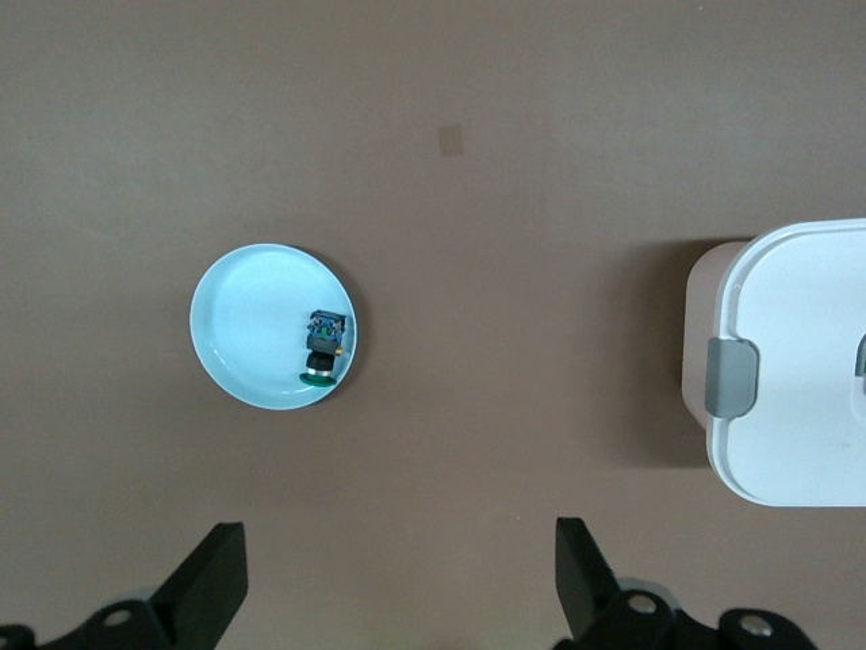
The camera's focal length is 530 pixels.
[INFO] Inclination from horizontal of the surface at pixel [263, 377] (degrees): 3
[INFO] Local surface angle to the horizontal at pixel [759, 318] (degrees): 1
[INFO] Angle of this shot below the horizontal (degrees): 78
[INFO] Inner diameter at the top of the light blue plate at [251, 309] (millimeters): 172
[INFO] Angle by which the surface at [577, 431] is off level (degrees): 0
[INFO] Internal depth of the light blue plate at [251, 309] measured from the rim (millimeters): 15
